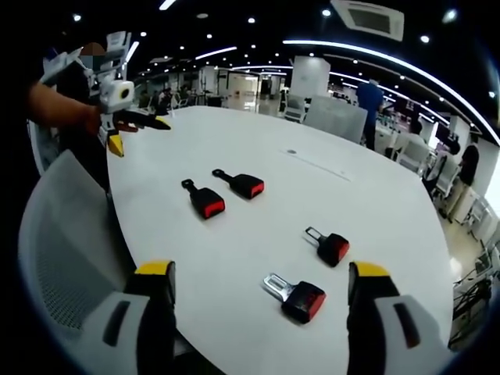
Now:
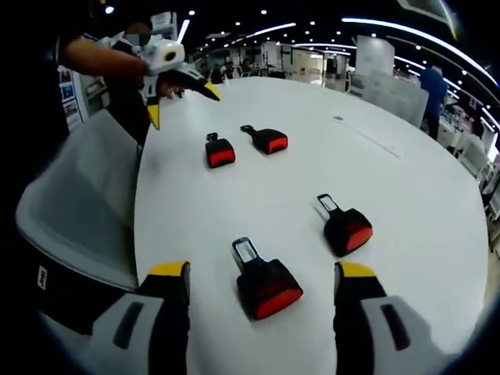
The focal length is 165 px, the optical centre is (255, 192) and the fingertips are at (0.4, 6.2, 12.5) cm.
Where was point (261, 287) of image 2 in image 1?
[302, 301]
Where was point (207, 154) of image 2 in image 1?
[196, 205]
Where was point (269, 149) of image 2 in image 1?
[251, 194]
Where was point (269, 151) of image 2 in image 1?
[251, 196]
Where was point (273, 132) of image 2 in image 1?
[249, 177]
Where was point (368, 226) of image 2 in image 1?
[345, 243]
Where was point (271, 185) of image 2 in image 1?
[264, 227]
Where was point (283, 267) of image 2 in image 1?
[309, 284]
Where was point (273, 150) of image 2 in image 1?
[254, 194]
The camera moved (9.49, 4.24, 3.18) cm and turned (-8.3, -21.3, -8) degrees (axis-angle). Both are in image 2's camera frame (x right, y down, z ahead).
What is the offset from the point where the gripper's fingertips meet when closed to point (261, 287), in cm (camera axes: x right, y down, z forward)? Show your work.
Match in image 1: (302, 301)
Lens distortion: too large to triangulate
Estimated depth ≈ 11.9 cm
Right of the camera ≈ 0.4 cm
Down from the camera ≈ 7.8 cm
Offset = (right, down, depth) − fingertips = (0.4, 7.8, 11.9) − (0.4, 6.2, 12.5) = (0.0, 1.6, -0.6) cm
Is that point where the fingertips would close? maybe
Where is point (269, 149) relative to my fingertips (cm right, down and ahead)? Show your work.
Match in image 1: (251, 194)
Lens distortion: small
Corrected for the turn = (251, 194) rotated by (8.3, 21.3, 8) degrees = (316, 173)
Disparity in x = 316 − 269 = 47 px
Pixels from centre = 316 − 255 = 61 px
Depth = (focal length × move right − pixels from centre × move ahead) ÷ disparity = (165 × 9.49 − 61 × 3.18) ÷ 47 = (1565.85 − 193.98) ÷ 47 = 1371.87 ÷ 47 = 29.2 cm
Right of the camera ≈ 2.6 cm
Down from the camera ≈ -7.7 cm
Offset = (right, down, depth) − fingertips = (2.6, -7.7, 29.2) − (0.4, 6.2, 12.5) = (2.2, -13.9, 16.7) cm
Is that point where the fingertips would close? no
